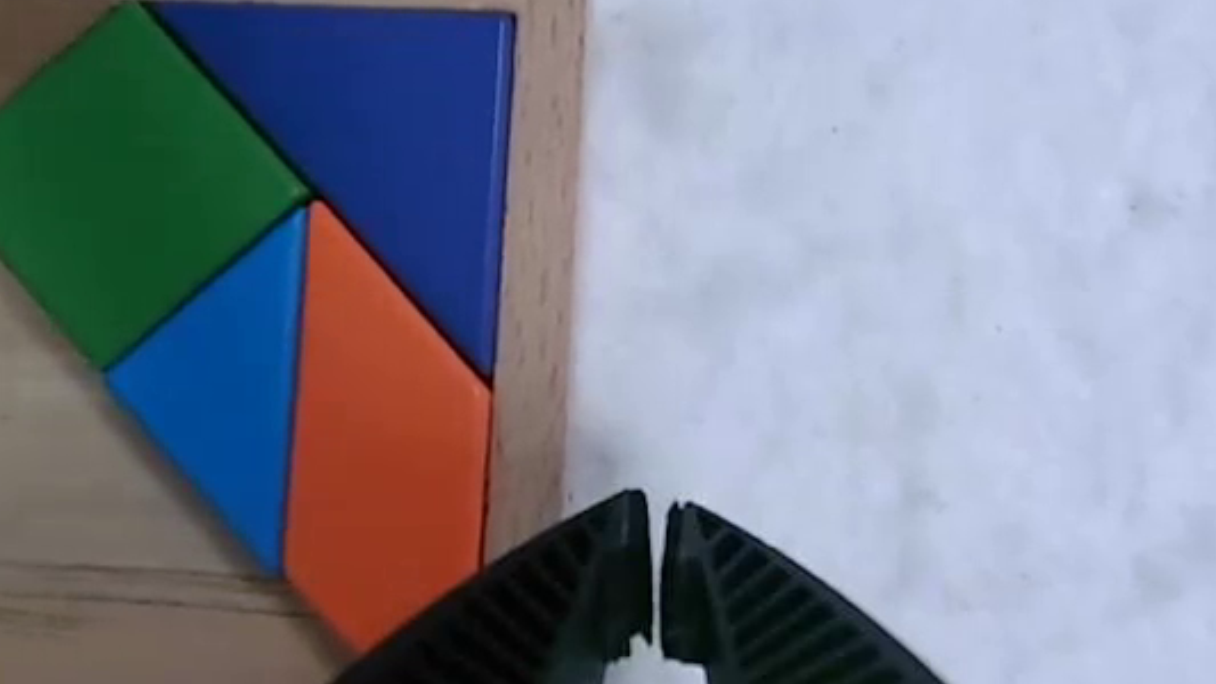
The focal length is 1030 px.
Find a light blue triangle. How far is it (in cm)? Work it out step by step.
Location: (222, 377)
Edges: (107, 380), (294, 393)
Size in the image = sqrt((294 - 107)^2 + (393 - 380)^2) = 187 px
Physical size ≈ 2.5 cm
Depth = focal length * physical size / size in the image = 1030 * 2.5 / 187 = 13.8 cm
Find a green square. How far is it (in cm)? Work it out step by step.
Location: (117, 181)
Edges: (13, 272), (221, 94)
Size in the image = sqrt((221 - 13)^2 + (272 - 94)^2) = 274 px
Physical size ≈ 3.8 cm
Depth = focal length * physical size / size in the image = 1030 * 3.8 / 274 = 14.3 cm
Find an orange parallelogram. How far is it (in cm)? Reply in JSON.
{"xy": [391, 445], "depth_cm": 14.1}
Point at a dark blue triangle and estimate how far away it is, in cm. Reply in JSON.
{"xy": [391, 126], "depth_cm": 14.4}
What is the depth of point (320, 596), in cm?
13.9
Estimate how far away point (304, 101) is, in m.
0.144
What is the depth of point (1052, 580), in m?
0.147
